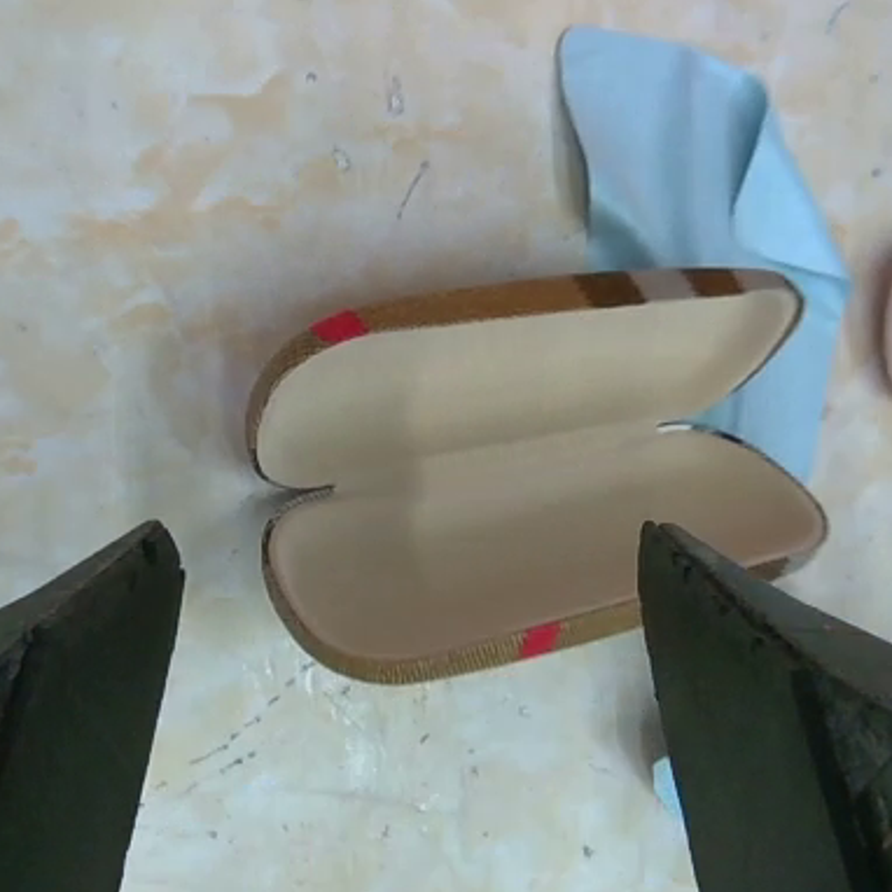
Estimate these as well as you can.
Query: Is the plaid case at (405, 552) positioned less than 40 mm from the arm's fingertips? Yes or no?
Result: no
